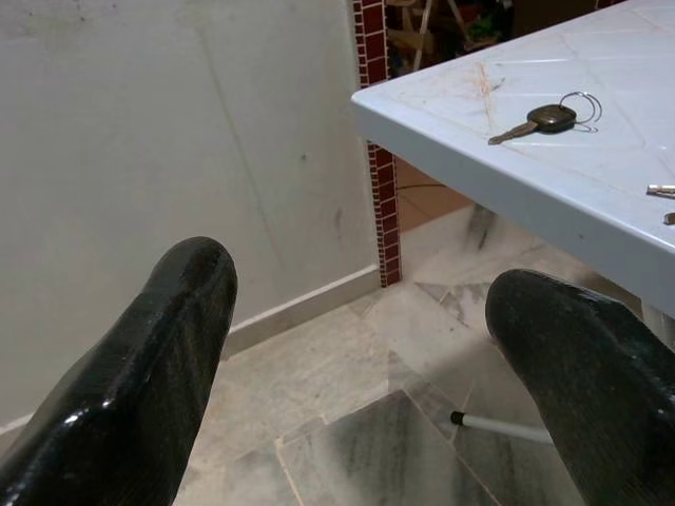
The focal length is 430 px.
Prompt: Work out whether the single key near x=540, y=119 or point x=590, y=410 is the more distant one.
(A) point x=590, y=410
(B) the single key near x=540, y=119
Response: (B)

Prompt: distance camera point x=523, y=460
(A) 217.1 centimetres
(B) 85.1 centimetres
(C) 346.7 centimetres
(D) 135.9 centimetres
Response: (B)

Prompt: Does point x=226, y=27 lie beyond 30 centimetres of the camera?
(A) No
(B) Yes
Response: (B)

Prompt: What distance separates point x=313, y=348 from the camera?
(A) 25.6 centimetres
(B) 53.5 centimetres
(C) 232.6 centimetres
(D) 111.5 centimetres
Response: (D)

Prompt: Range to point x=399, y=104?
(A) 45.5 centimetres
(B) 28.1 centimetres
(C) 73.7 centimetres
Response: (A)

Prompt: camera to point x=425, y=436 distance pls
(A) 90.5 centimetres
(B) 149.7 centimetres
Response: (A)

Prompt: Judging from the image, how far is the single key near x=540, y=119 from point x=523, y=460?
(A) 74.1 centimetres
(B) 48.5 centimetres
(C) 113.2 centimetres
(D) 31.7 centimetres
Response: (A)

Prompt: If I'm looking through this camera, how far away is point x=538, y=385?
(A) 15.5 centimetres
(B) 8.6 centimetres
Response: (B)

